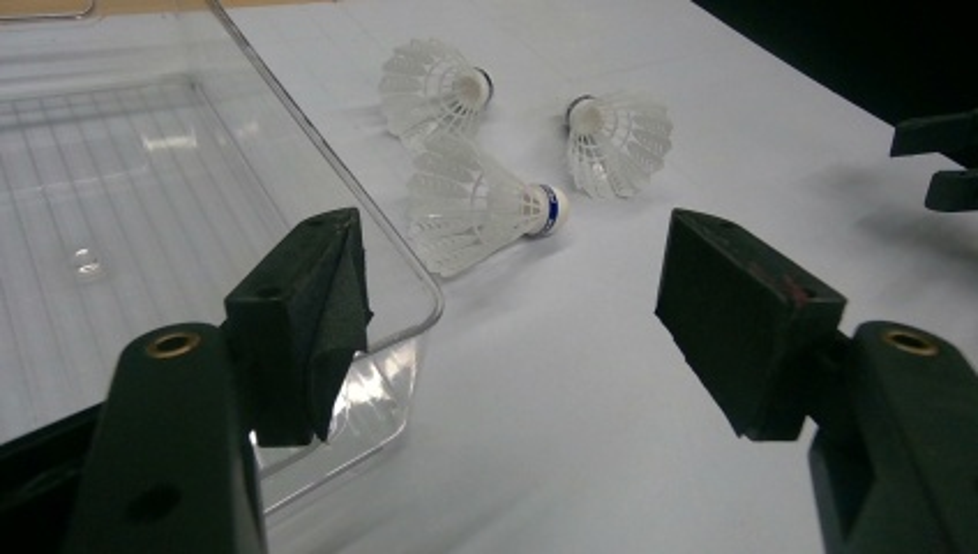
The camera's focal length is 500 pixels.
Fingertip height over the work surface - 10.4 centimetres
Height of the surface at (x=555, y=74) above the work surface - 0.0 centimetres
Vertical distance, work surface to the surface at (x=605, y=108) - 3.6 centimetres
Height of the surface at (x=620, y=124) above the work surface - 2.9 centimetres
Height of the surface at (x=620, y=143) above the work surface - 1.8 centimetres
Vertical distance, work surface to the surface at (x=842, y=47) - 1.9 centimetres
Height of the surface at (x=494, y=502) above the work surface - 0.0 centimetres
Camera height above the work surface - 18.0 centimetres
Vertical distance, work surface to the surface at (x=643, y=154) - 2.0 centimetres
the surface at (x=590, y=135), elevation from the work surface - 1.8 centimetres
